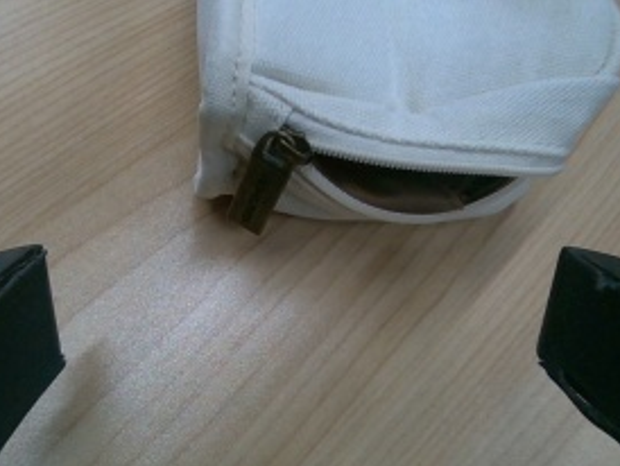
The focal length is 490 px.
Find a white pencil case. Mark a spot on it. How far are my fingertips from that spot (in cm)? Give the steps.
Where the fingertips would meet: pixel (310, 278), depth ~ 11.2 cm
White pencil case: pixel (394, 105), depth ~ 10.8 cm
Ahead = object depth - fingertip depth = 10.8 - 11.2 = -0.4 cm
Right of the fingertips ~ 1.8 cm
Down from the fingertips ~ -3.8 cm
Total distance = sqrt(ahead**2 + right**2 + down**2) = sqrt((-0.4)**2 + 1.8**2 + (-3.8)**2) = 4.2 cm
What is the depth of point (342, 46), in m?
0.110
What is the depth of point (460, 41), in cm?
11.3
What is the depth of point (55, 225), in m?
0.127
